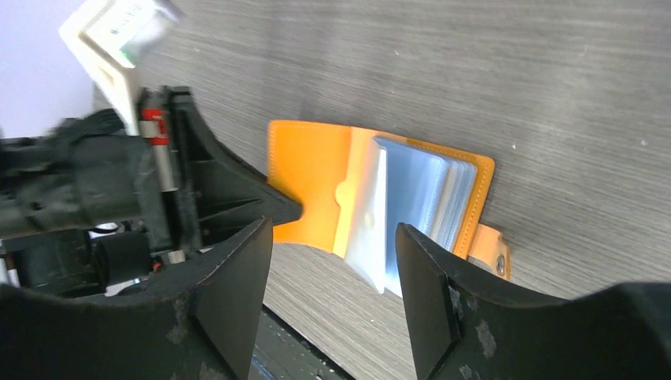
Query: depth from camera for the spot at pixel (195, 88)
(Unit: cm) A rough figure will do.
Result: approx. 37 centimeters
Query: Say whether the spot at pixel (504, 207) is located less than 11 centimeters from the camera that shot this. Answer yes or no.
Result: no
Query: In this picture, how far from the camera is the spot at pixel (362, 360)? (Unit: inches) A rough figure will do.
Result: approx. 11 inches
